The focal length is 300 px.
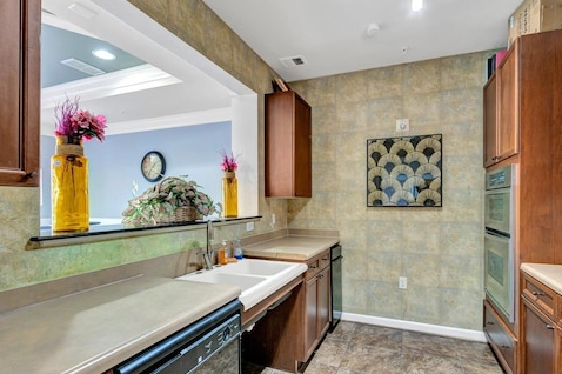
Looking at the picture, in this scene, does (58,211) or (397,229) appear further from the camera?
(397,229)

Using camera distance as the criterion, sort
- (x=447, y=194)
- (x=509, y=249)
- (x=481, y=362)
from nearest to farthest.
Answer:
1. (x=509, y=249)
2. (x=481, y=362)
3. (x=447, y=194)

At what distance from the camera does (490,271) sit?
246 cm

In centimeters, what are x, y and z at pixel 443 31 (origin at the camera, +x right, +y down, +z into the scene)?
(136, -129, 250)

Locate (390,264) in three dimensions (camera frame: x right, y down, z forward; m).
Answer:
(1.16, 0.82, 3.10)

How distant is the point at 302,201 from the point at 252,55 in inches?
64.0

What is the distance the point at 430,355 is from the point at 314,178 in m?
2.03

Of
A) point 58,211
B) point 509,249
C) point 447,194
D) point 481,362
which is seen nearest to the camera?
point 58,211

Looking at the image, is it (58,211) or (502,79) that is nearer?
(58,211)

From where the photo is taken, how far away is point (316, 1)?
2159mm

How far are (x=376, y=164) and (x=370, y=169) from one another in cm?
9

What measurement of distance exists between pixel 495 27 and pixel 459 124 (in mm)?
817

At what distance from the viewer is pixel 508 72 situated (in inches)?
82.1

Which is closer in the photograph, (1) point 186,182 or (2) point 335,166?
(1) point 186,182

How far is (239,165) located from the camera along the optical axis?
2.96m

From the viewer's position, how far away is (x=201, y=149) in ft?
15.9

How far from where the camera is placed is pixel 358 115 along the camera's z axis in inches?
129

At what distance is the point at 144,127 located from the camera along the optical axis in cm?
520

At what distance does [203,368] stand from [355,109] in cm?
287

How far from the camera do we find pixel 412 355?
2497 mm

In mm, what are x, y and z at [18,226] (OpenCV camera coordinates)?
(-985, 151, 1152)

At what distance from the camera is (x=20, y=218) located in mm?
1162

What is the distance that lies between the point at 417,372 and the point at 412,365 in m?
0.10
